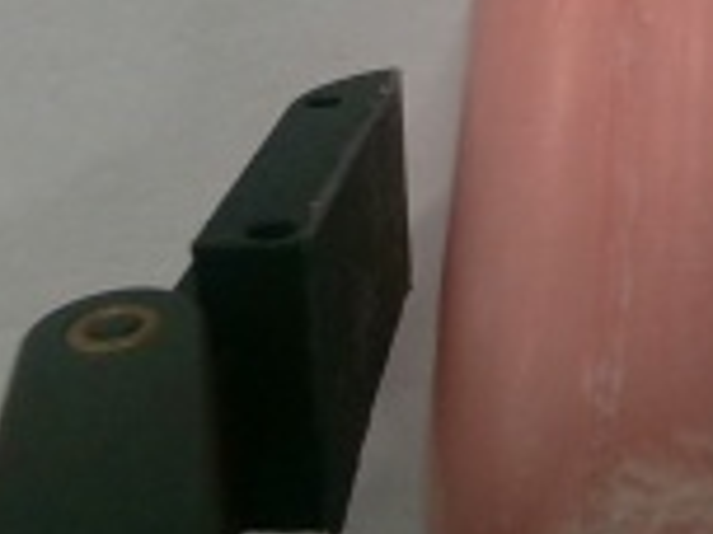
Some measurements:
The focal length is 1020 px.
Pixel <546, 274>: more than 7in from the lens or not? No.
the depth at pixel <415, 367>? About 13.0cm.
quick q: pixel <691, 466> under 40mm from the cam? No.
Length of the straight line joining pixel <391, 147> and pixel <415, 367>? About 3.8cm.
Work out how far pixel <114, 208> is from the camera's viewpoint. About 13.6cm.
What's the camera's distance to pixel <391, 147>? About 10.1cm.
